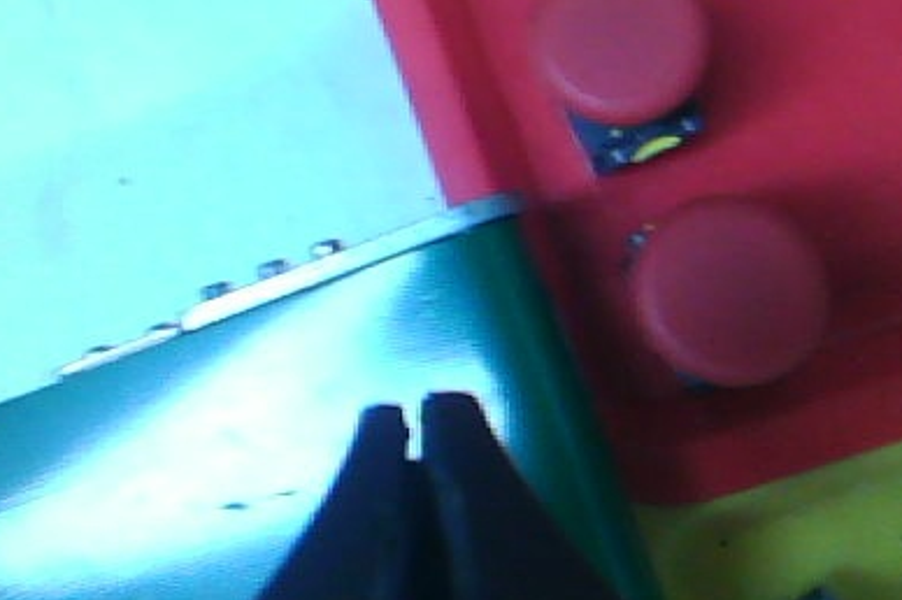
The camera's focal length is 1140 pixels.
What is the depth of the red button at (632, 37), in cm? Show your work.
Physical span ≈ 3.6 cm
Edge pixels: (535, 37), (707, 37)
Span in the image = 707 - 535 = 172 px
Distance = focal length * physical span / span in the image = 1140 * 3.6 / 172 = 23.9 cm
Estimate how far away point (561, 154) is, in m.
0.316
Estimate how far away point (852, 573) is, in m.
0.290
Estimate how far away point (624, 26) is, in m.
0.240
